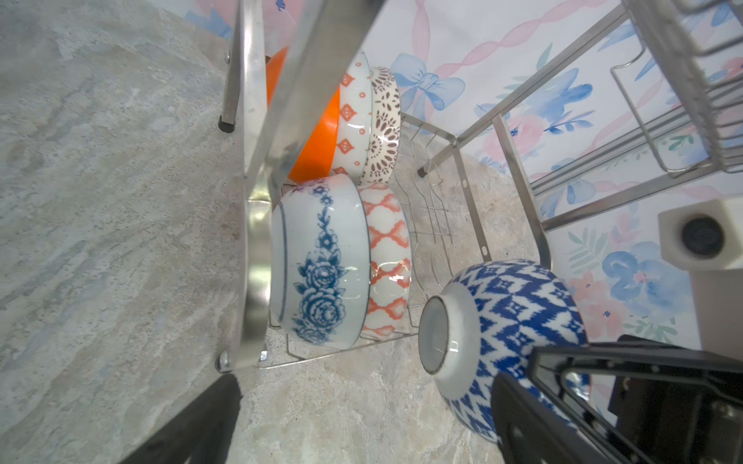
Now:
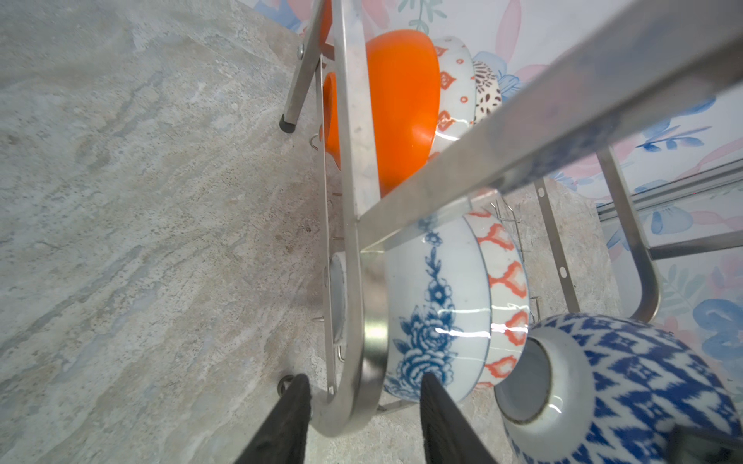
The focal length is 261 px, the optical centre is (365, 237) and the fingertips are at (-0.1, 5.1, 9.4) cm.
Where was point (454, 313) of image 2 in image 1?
[339, 255]
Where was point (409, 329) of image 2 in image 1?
[304, 272]
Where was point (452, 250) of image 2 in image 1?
[340, 208]
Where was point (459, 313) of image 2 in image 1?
[344, 255]
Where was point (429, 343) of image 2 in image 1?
[320, 281]
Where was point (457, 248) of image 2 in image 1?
[344, 206]
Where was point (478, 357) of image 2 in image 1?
[363, 292]
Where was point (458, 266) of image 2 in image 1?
[344, 220]
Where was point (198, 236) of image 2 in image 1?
[143, 229]
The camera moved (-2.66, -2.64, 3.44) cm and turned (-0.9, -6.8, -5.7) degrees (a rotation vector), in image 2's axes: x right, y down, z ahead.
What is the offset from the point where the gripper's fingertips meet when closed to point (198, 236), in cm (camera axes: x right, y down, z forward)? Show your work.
Match in image 1: (143, 229)
Lens distortion: small
Corrected for the turn = (143, 229) rotated by (0.9, 6.8, 5.7) degrees = (193, 207)
Shift in y = 207 - 236 = -29 px
Pixels from centre = 207 - 237 = -30 px
Depth = (focal length · move down - pixels from centre · move ahead) / shift = (261 · (-2.64) - (-30) · 3.44) / (-29) = (-689.04 - (-103.2)) / (-29) = -585.84 / (-29) = 20.2 cm
Right of the camera = (x - centre x) · depth / focal length = (198 - 365) · 20.2 / 261 = -12.9 cm
Down from the camera = (y - centre y) · depth / focal length = (236 - 237) · 20.2 / 261 = -0.1 cm
From the fingertips = (right, down, depth) - fingertips = (-12.9, -0.1, 20.2) - (-0.1, 5.1, 9.4) = (-12.8, -5.2, 10.8) cm
Between the fingers? no
